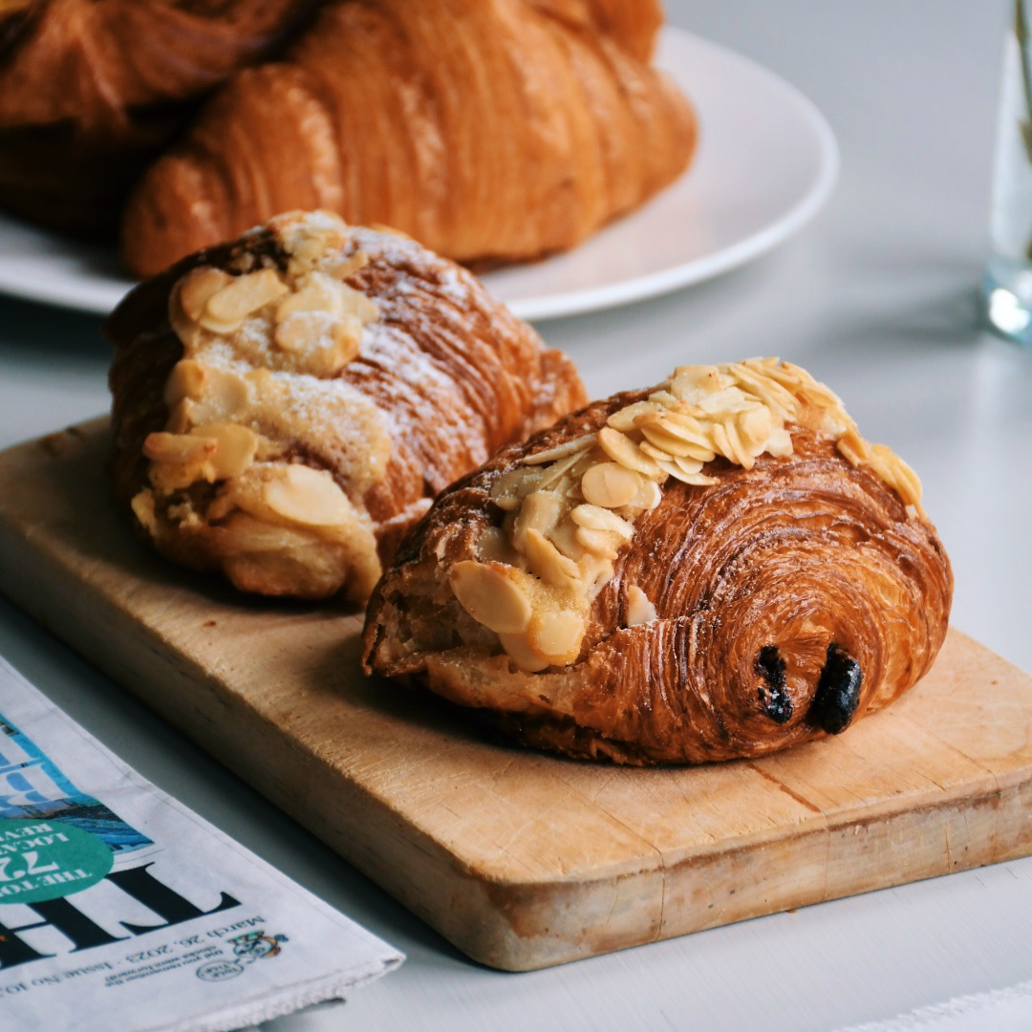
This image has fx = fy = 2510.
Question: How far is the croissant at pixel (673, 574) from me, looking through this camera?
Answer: Estimated at 0.481 m.

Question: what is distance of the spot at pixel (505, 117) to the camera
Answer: Maybe 0.745 m.

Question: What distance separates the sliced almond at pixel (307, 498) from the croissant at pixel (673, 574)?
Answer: Roughly 0.088 m.

